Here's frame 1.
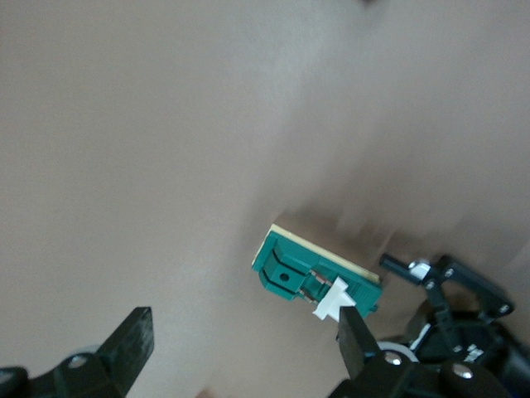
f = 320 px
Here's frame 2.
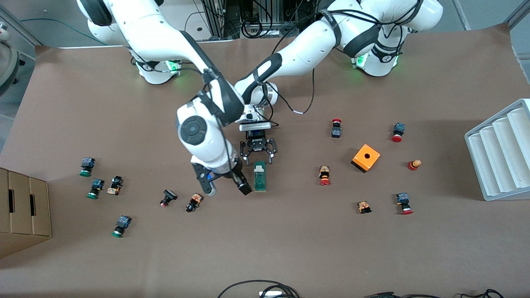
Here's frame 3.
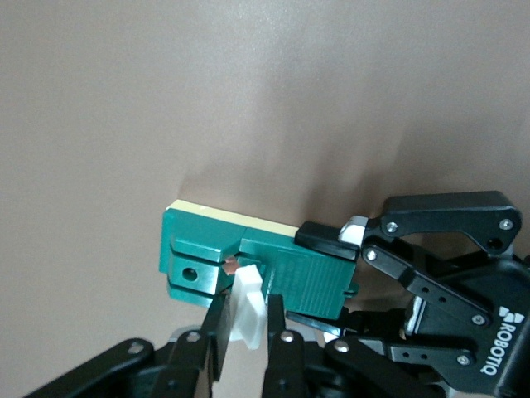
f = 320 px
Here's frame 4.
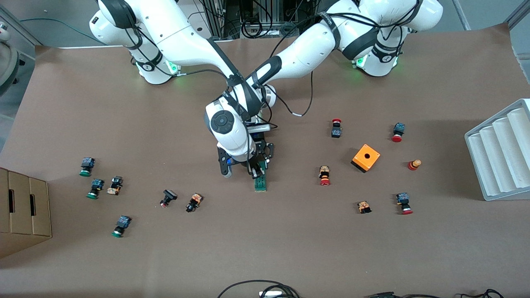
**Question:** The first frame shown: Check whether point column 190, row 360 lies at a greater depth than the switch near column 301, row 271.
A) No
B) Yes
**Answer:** B)

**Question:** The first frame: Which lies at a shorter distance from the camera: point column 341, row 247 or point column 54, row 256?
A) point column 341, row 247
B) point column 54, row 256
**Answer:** A)

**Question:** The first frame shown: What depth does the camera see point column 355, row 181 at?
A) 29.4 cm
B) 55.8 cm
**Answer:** A)

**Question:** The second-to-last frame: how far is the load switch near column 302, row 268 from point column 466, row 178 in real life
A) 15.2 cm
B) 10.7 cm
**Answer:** B)

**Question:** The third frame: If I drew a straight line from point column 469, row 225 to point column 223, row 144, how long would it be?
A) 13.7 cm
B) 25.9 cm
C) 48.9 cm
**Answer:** A)

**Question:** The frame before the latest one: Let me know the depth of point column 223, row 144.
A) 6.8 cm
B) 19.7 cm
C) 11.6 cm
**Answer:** B)

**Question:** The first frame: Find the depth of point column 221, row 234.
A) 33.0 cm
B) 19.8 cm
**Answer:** A)

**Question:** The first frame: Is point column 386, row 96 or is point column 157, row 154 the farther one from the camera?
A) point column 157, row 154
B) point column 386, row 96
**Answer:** A)

